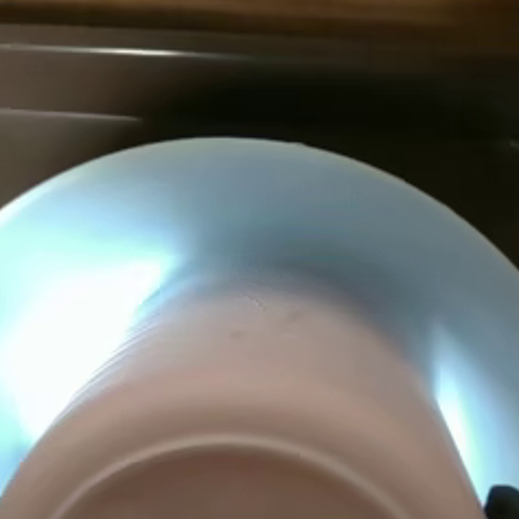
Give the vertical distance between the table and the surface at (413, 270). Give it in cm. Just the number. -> 4.5
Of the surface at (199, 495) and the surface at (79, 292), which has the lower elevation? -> surface at (79, 292)
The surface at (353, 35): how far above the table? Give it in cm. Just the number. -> 0.0
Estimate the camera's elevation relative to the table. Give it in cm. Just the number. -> 15.8
